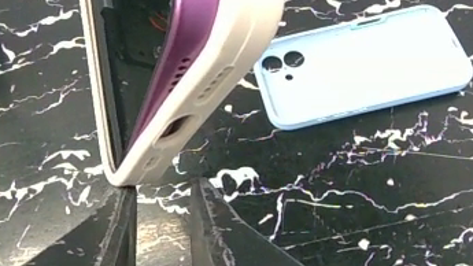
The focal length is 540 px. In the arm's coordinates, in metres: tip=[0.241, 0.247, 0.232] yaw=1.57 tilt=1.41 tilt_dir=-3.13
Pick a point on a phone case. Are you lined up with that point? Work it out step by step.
Phone case: at (402, 56)
Spot straight below the gripper: (162, 188)
Offset right in the image ~ 0.158 m
Offset up in the image ~ 0.188 m
Image right, in the arm's axes = (cos(yaw), sin(yaw)) = (cos(1.57), sin(1.57)) = (0.001, 1.000)
Image up, in the arm's axes = (-sin(yaw), cos(yaw)) = (-1.000, 0.001)
Move = offset right * image right + offset up * image up = 0.158 * (0.001, 1.000) + 0.188 * (-1.000, 0.001) = (-0.188, 0.158) m
New position = tip + move = (0.241, 0.247) + (-0.188, 0.158) = (0.053, 0.405) m
Length of the move = sqrt((-0.188)**2 + 0.158**2) = 0.246 m
Lined up (within 0.02 m)? 0.246 >= 0.02, so no
